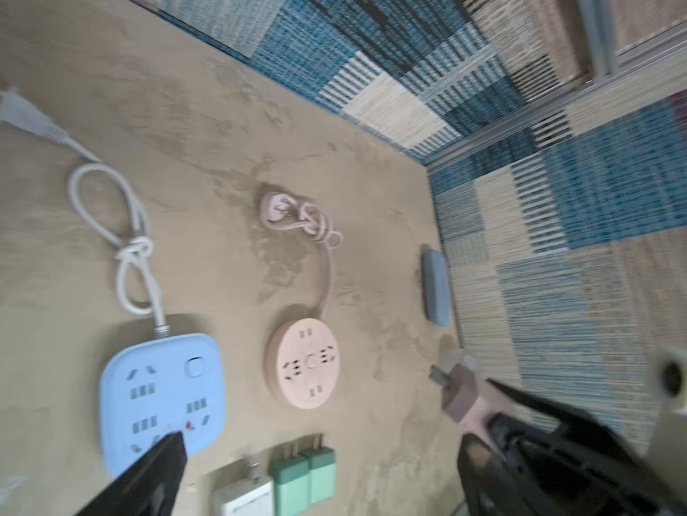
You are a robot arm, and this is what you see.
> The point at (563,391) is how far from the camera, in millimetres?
627 mm
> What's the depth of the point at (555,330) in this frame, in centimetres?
64.2 cm
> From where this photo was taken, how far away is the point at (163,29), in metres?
0.343 m
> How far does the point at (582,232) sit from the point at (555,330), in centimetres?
19.3 cm
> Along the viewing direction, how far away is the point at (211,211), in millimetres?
340 mm
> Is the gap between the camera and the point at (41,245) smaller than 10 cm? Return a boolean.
false
